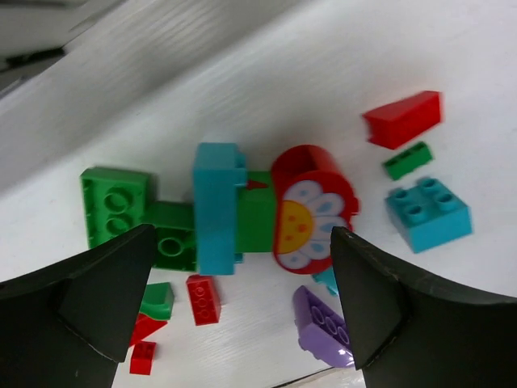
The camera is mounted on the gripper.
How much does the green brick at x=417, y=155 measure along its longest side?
Around 0.024 m, longest side.
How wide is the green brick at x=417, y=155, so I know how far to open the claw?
Approximately 0.011 m.
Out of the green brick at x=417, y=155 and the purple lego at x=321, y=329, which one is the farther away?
The purple lego, by depth.
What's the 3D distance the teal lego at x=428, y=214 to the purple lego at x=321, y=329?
Looks like 0.099 m.
